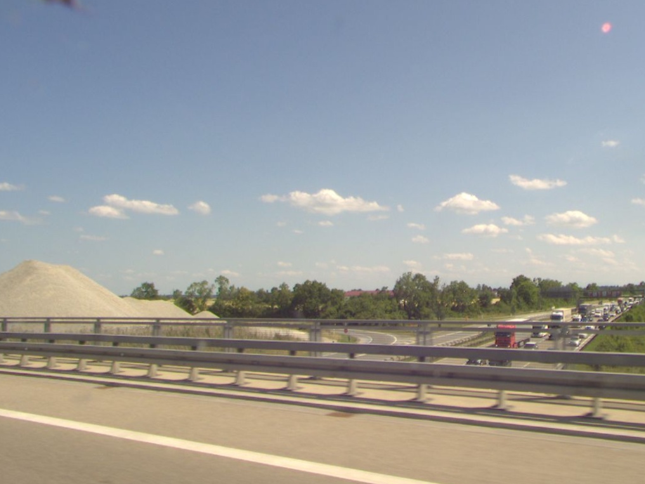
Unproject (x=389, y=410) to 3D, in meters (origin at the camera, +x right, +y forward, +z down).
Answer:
(0.98, 8.79, 2.34)

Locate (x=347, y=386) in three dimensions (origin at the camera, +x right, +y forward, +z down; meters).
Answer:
(0.45, 10.85, 2.46)

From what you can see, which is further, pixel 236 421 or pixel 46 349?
pixel 46 349

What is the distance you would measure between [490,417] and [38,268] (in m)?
85.2

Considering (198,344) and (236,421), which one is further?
(198,344)

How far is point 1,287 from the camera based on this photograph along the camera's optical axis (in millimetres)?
81760

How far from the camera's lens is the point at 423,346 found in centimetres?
1048

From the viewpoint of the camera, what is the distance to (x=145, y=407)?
32.6 ft

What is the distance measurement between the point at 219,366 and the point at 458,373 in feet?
16.5

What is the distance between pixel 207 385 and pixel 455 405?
16.5 feet

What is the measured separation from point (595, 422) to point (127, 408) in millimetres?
6884

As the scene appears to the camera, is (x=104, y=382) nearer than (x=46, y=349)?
Yes

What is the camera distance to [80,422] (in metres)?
8.72

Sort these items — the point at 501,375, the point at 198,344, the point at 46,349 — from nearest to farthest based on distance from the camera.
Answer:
the point at 501,375 → the point at 198,344 → the point at 46,349

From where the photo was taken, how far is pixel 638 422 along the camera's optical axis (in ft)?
23.5

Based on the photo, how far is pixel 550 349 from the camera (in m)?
9.04

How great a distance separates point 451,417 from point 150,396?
5745 mm

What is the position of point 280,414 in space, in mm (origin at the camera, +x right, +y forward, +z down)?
(-600, 9089, 2442)

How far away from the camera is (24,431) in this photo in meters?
8.19

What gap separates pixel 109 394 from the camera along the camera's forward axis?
454 inches

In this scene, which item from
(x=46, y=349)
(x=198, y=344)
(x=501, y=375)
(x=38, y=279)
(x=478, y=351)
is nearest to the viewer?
(x=501, y=375)

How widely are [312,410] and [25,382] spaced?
23.9 ft

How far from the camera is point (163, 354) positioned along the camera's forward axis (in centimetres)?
1282
